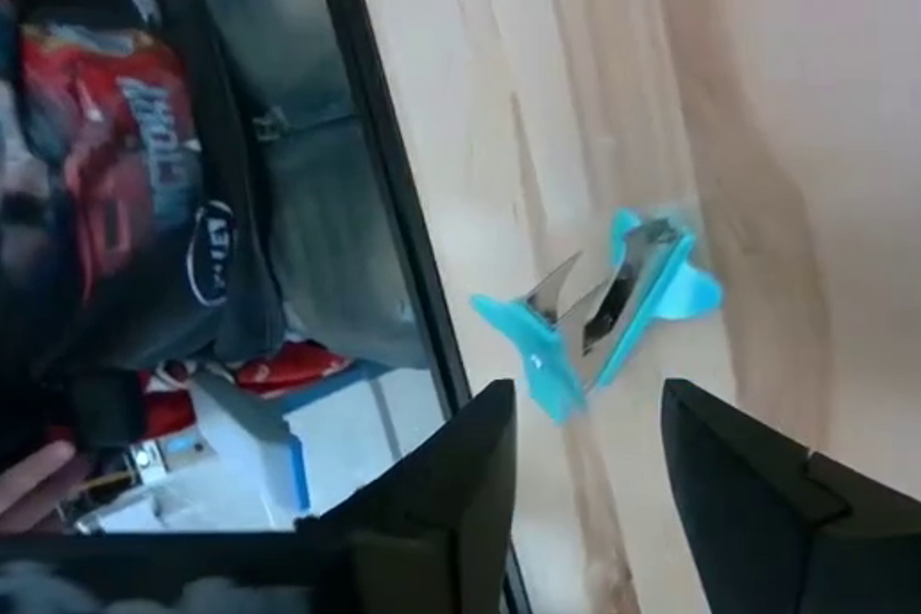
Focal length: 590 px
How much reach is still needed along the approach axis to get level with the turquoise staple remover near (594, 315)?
1.2in

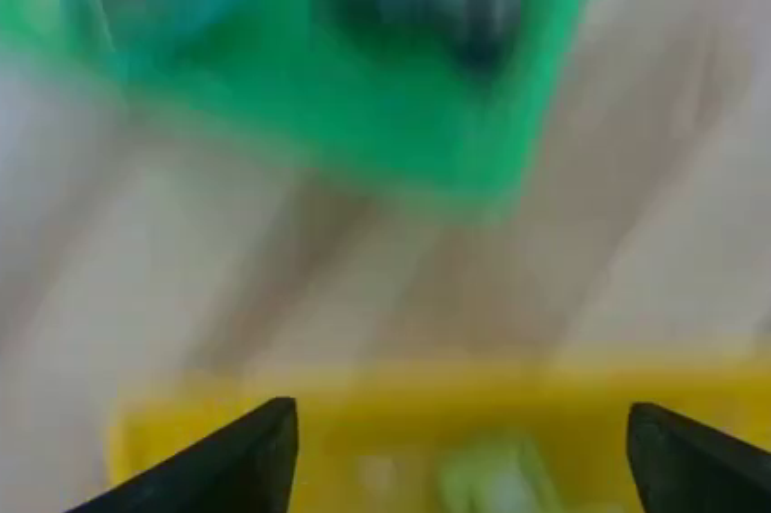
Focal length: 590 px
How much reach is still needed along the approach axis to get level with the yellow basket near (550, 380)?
2.0in

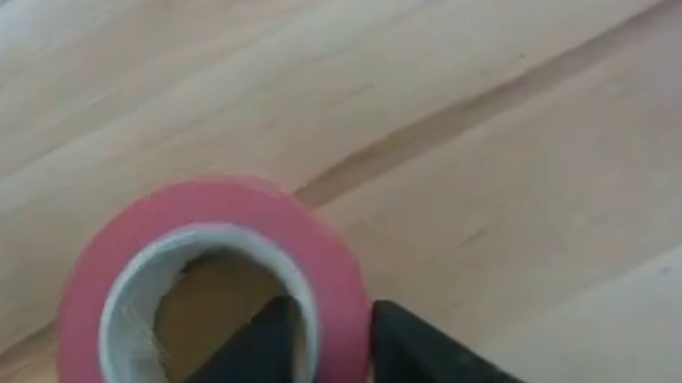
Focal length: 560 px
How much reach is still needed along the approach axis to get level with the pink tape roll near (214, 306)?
0.7in

